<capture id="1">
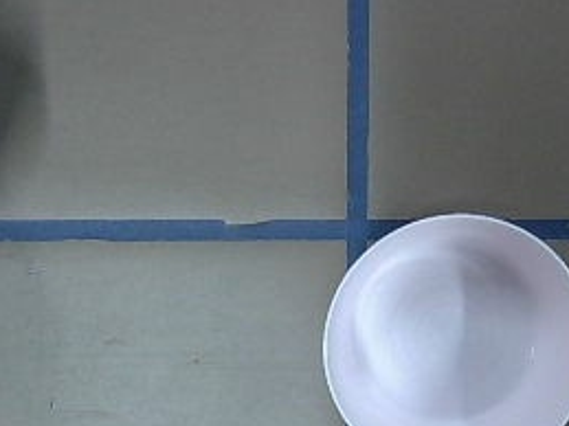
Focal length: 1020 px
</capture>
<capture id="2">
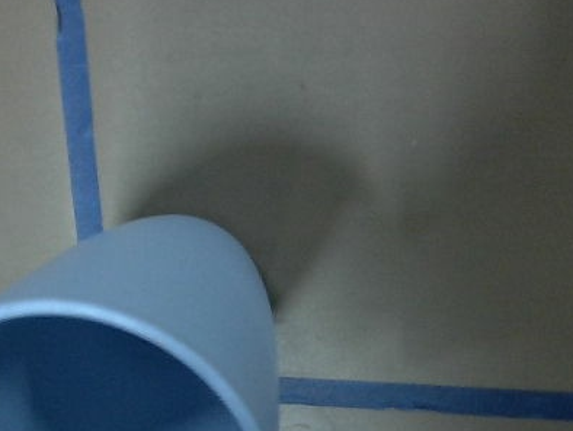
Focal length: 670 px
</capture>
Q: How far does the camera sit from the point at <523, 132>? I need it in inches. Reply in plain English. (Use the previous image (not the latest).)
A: 19.0 inches from the camera.
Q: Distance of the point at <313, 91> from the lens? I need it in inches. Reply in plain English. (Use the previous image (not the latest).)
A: Its depth is about 19.2 inches.
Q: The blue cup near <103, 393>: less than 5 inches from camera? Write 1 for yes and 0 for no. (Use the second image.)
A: 0
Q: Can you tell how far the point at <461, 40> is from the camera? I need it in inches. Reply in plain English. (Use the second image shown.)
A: It's 7.7 inches away.
